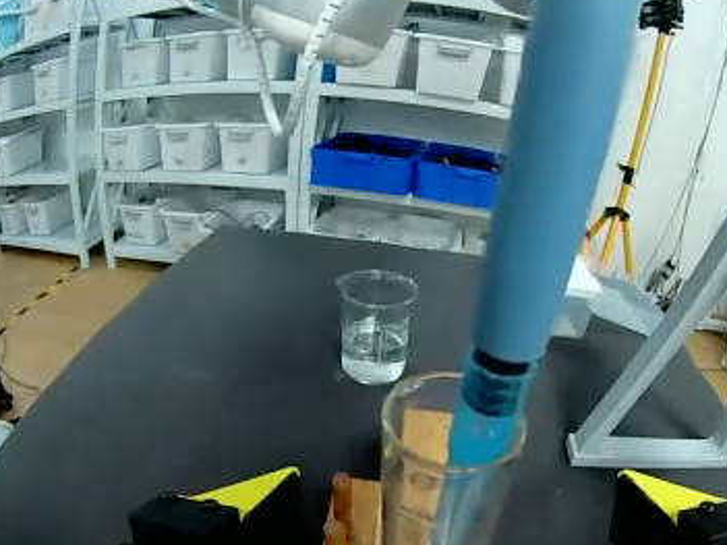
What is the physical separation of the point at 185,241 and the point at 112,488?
6.422 ft

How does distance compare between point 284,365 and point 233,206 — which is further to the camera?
point 233,206

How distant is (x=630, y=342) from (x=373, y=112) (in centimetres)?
197.1

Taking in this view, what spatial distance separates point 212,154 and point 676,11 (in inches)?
83.88

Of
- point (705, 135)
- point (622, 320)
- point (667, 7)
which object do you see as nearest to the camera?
point (622, 320)

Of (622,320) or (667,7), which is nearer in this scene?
(622,320)

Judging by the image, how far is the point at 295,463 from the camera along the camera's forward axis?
0.291m

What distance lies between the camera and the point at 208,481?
0.270 metres

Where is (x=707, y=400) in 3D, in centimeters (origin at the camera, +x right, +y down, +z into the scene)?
(36.6, 13.4, 34.8)

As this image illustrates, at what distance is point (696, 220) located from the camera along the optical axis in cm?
199.3

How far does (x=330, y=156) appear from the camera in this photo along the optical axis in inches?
66.66

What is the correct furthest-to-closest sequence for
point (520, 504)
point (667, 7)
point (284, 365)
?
point (667, 7) > point (284, 365) > point (520, 504)

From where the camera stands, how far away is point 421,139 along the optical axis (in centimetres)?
218.6

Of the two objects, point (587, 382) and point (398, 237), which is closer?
point (587, 382)

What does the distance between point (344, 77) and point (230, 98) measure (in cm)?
86.3

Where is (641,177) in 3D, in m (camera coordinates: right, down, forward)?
(1.460, -0.565, 1.985)

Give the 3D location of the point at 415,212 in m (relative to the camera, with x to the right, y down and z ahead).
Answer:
(0.246, -0.295, 2.117)

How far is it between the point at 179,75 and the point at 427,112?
1254 millimetres

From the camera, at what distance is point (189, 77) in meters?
1.785

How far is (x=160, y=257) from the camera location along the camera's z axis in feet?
6.992

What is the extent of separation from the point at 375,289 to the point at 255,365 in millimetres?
132

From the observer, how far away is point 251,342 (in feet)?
1.386

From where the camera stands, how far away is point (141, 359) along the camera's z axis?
38.4cm
